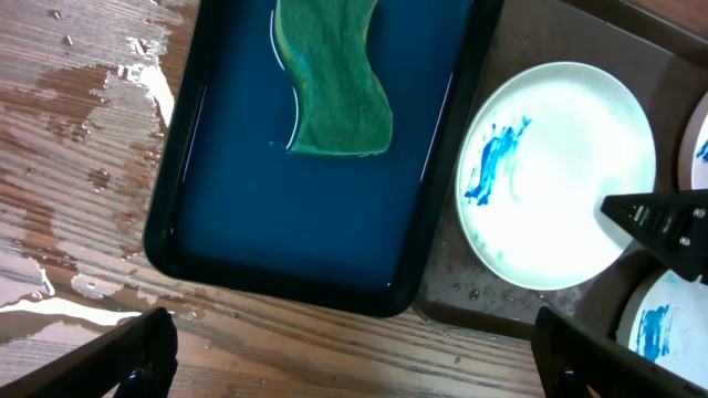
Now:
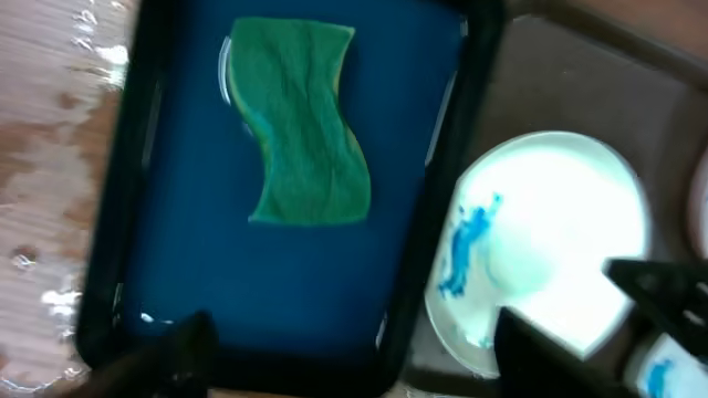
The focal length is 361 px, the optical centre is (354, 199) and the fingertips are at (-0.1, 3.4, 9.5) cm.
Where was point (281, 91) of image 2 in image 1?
[320, 37]
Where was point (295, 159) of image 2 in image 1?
[331, 96]
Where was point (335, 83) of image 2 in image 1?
[364, 34]
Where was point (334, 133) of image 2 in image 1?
[362, 75]
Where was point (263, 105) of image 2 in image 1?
[305, 49]
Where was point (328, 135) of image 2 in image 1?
[357, 77]
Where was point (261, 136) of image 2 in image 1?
[301, 77]
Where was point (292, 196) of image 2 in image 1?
[327, 128]
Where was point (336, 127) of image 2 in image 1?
[365, 69]
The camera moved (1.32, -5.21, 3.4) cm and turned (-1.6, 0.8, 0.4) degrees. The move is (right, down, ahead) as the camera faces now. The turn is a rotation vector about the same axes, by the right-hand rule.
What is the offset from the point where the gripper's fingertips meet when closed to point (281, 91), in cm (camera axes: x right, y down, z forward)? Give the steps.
Match in image 1: (320, 37)
Lens distortion: small
With the camera's turn undone = (320, 37) rotated by (1.6, -0.8, -0.4) degrees = (313, 25)
Parallax in y = 25 - 91 = -66 px
Pixels from centre = 25 - 199 = -174 px
Depth = (focal length * move down - pixels from centre * move ahead) / parallax = (361 * (-5.21) - (-174) * 3.4) / (-66) = (-1880.81 - (-591.6)) / (-66) = -1289.21 / (-66) = 19.5 cm
Right of the camera = (x - centre x) * depth / focal length = (281 - 354) * 19.5 / 361 = -3.9 cm
Down from the camera = (y - centre y) * depth / focal length = (91 - 199) * 19.5 / 361 = -5.8 cm
From the fingertips = (right, down, depth) - fingertips = (-3.9, -5.8, 19.5) - (-0.1, 3.4, 9.5) = (-3.8, -9.2, 10.0) cm
Is that point where the fingertips would close? no
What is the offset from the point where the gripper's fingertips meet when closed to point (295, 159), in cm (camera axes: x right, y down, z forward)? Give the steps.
Match in image 1: (331, 96)
Lens distortion: small
With the camera's turn undone = (331, 96) rotated by (1.6, -0.8, -0.4) degrees = (325, 85)
Parallax in y = 85 - 159 = -74 px
Pixels from centre = 85 - 199 = -114 px
Depth = (focal length * move down - pixels from centre * move ahead) / parallax = (361 * (-5.21) - (-114) * 3.4) / (-74) = (-1880.81 - (-387.6)) / (-74) = -1493.21 / (-74) = 20.2 cm
Right of the camera = (x - centre x) * depth / focal length = (295 - 354) * 20.2 / 361 = -3.3 cm
Down from the camera = (y - centre y) * depth / focal length = (159 - 199) * 20.2 / 361 = -2.2 cm
From the fingertips = (right, down, depth) - fingertips = (-3.3, -2.2, 20.2) - (-0.1, 3.4, 9.5) = (-3.2, -5.6, 10.7) cm
Is that point where the fingertips would close? no
